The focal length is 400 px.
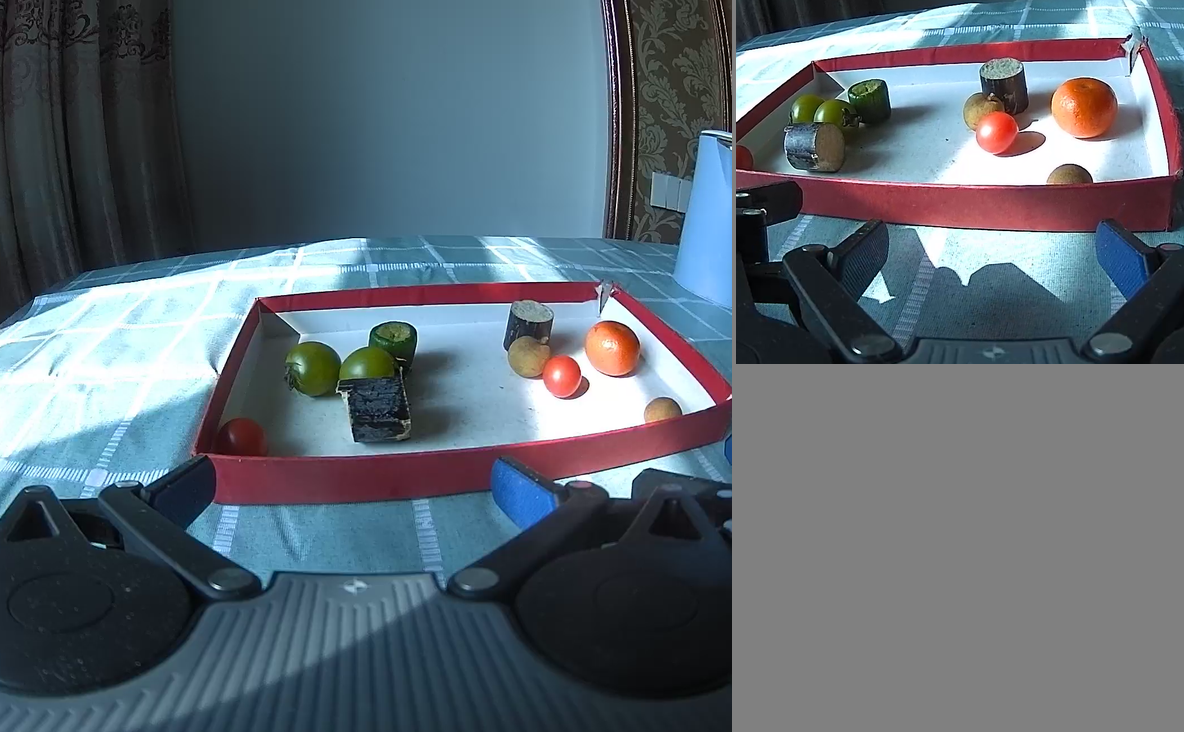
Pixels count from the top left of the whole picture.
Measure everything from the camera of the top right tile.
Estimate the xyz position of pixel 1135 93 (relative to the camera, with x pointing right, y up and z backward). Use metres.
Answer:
(0.137, 0.067, -0.294)

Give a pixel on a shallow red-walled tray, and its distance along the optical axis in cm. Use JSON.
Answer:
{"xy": [997, 204], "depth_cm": 19.3}

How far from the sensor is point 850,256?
0.343 feet

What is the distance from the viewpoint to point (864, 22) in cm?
63.6

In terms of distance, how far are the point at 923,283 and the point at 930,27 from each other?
0.43 meters

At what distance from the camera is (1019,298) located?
17.5 centimetres

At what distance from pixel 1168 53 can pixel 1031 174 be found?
0.23 metres

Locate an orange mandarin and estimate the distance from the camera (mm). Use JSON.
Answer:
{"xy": [1084, 107], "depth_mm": 245}

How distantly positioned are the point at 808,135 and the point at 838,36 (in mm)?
361

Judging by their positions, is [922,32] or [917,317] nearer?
[917,317]

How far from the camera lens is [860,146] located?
0.30 m

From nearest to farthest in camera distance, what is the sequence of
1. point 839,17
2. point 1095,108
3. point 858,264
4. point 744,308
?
point 744,308, point 858,264, point 1095,108, point 839,17

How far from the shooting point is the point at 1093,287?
17.2 centimetres

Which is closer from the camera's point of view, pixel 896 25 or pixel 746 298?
pixel 746 298

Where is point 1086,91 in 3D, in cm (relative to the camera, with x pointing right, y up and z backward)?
(8.1, 5.7, -24.7)

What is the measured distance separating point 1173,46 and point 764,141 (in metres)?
0.41

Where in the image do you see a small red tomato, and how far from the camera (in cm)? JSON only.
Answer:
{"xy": [739, 156], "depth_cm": 27.9}

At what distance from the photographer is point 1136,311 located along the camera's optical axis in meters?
0.07

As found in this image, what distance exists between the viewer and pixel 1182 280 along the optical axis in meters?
0.07

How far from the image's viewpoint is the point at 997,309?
0.17 metres
